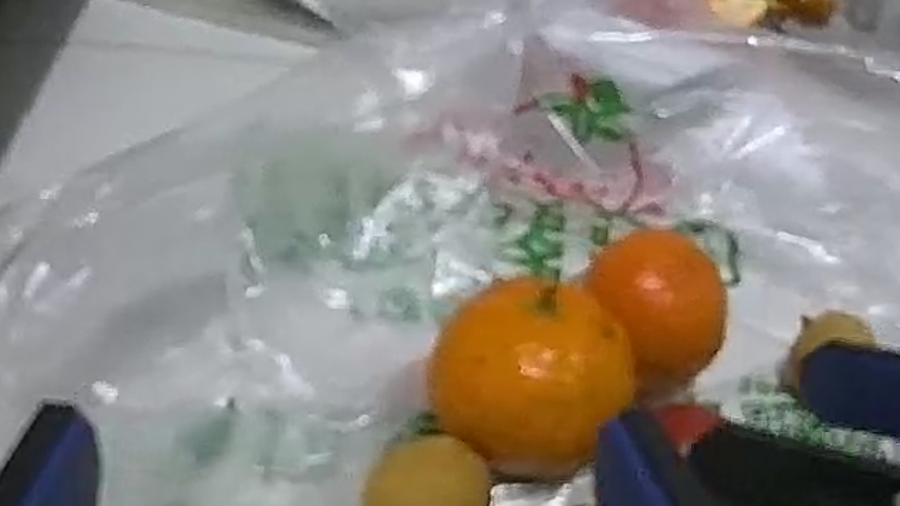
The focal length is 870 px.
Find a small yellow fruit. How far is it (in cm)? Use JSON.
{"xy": [419, 499], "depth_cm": 15.4}
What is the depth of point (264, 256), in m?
0.219
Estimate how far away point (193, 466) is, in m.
0.173
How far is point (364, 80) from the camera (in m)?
0.248
